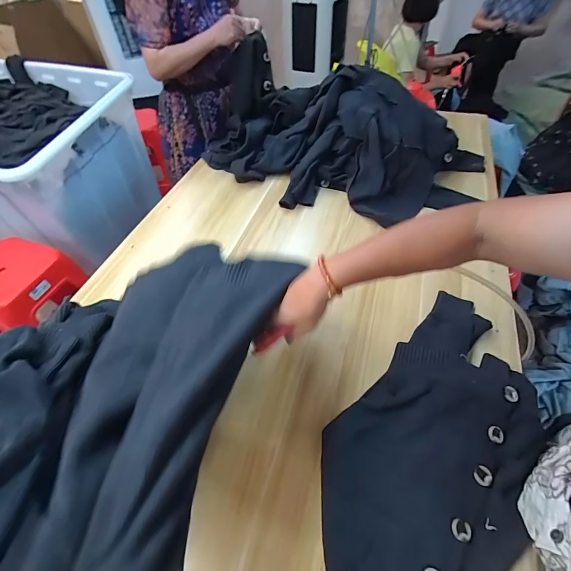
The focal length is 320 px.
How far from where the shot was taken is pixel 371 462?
1.650ft

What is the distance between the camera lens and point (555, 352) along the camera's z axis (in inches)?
53.06

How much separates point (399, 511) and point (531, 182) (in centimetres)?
248.6

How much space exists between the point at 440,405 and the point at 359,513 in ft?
0.73

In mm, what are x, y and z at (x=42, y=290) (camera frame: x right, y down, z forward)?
(-849, 17, 1119)

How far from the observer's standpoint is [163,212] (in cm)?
97.6

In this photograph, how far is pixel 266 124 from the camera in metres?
1.09

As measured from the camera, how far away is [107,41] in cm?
183.0

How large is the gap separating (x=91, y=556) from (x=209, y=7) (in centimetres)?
129.5

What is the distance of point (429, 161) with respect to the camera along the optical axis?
0.98m

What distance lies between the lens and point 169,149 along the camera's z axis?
4.125ft

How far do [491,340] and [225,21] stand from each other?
43.81 inches

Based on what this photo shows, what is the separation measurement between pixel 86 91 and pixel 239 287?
59.67 inches

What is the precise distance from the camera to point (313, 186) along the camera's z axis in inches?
40.23

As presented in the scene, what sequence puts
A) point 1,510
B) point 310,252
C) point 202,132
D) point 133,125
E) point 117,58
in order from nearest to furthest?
point 1,510
point 310,252
point 202,132
point 133,125
point 117,58

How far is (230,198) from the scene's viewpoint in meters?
1.05

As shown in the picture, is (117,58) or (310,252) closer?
(310,252)

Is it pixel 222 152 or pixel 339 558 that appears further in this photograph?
pixel 222 152

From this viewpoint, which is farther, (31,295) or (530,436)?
(31,295)

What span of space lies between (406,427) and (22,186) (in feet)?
4.29

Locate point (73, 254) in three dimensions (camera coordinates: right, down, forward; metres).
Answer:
(-0.925, -0.135, 1.399)

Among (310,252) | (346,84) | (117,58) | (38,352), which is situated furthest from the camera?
(117,58)

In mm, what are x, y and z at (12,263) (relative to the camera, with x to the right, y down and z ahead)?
(-985, -81, 1157)
